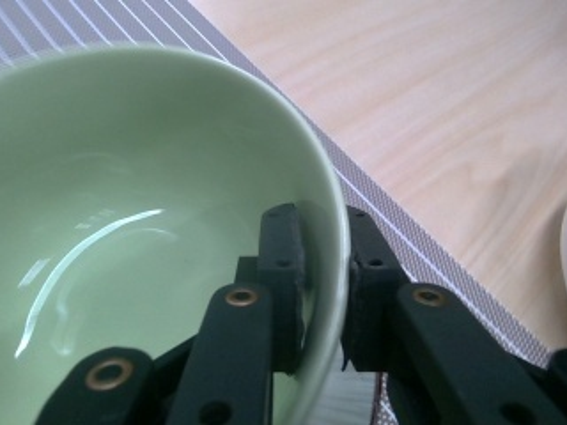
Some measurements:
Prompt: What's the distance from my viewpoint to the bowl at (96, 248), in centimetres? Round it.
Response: 14 cm.

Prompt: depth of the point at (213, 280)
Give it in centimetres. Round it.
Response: 13 cm.

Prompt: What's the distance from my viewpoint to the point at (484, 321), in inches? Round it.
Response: 7 in.

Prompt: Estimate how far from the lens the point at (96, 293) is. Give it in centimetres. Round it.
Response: 13 cm.

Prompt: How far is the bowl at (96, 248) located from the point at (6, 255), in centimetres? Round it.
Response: 3 cm.

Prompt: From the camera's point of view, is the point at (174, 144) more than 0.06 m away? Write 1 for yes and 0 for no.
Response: 1

